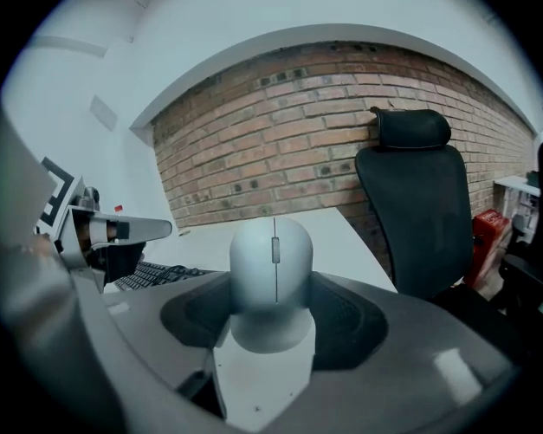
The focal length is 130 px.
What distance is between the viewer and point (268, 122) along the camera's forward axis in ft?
1.418

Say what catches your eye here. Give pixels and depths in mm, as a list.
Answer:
- light grey mouse (274, 264): 80 mm

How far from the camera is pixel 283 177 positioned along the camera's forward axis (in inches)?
19.41

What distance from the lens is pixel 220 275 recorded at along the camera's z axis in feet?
0.260

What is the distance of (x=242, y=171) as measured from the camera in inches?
20.46

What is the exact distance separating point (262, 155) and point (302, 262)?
1.583ft

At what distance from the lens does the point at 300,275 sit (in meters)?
0.083

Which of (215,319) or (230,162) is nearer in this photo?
(215,319)

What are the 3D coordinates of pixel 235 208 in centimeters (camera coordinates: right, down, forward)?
(-16.2, -3.9, 58.5)

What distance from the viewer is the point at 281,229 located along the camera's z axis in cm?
8.8

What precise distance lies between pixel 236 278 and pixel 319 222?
362mm

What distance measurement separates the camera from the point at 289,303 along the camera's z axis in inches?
3.05

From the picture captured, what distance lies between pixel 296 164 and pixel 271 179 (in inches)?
4.51

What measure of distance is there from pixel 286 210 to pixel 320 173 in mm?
201

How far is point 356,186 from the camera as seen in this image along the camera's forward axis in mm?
443

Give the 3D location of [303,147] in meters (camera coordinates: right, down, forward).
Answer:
(0.118, -0.255, 0.440)

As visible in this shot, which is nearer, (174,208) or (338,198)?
(338,198)

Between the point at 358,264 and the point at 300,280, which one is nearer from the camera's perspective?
the point at 300,280
